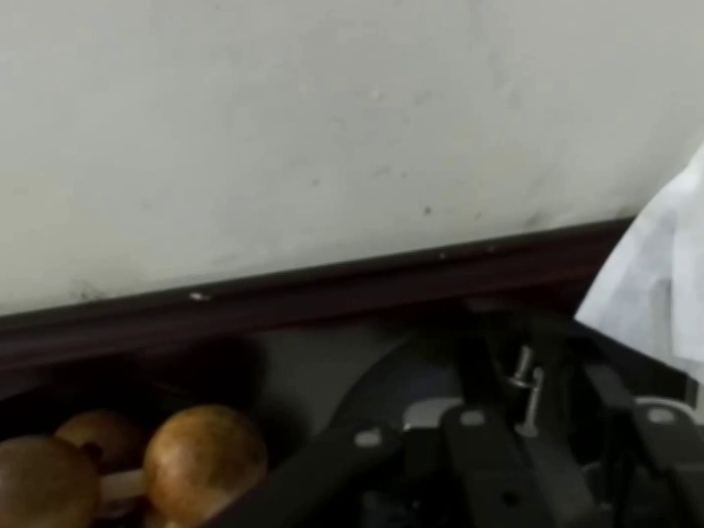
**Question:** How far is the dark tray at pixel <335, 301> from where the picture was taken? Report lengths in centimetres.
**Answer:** The depth is 16.0 centimetres.

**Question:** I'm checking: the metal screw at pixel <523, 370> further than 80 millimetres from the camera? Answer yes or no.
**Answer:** Yes.

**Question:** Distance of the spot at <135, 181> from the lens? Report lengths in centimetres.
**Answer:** Close to 15.2 centimetres.

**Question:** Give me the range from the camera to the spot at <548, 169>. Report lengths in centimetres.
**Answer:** Looks like 16.0 centimetres.

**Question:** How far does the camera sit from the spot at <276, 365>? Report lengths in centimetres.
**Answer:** Close to 16.5 centimetres.

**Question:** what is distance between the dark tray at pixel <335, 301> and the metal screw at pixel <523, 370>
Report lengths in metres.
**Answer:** About 0.050 metres, straight-line.

